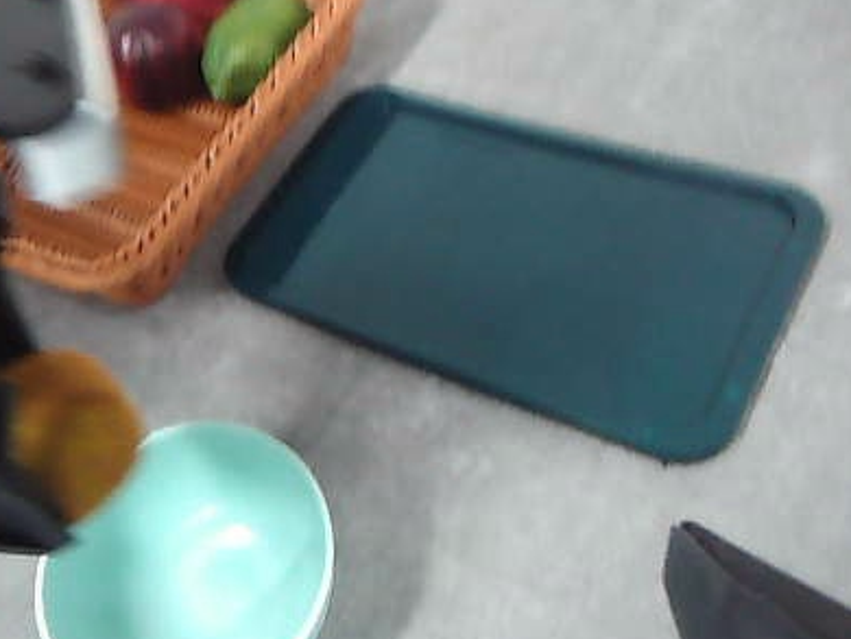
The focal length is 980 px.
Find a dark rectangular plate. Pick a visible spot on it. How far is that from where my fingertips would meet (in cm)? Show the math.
Where the fingertips would meet: at (311, 556), depth: about 12.3 cm
Dark rectangular plate: at (537, 267), depth: about 48.4 cm
Forward = object depth - fingertip depth = 48.4 - 12.3 = 36.1 cm
Right of the fingertips: about 11.4 cm
Down from the fingertips: about -5.6 cm
Straight-line distance = sqrt(forward^2 + right^2 + down^2) = sqrt(36.1^2 + 11.4^2 + (-5.6)^2) = 38.3 cm
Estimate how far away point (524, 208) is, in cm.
50.7
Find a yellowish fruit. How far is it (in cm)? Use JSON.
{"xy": [73, 432], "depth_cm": 30.2}
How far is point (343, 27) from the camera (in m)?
0.56
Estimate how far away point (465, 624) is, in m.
0.40
